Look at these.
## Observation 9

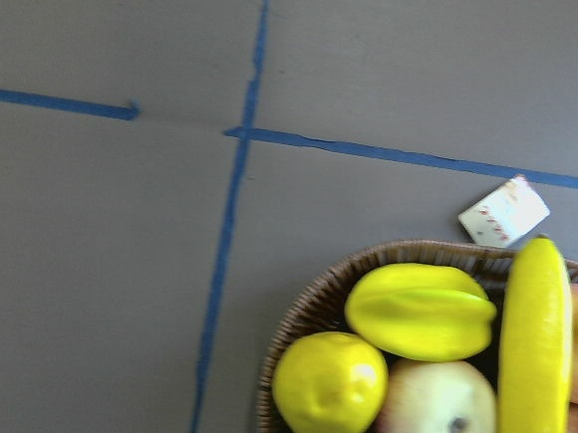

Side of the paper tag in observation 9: right.
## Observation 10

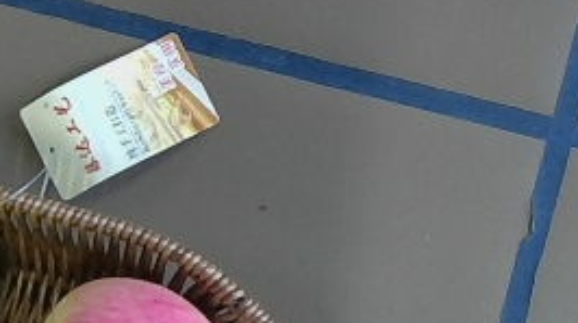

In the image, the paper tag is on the left.
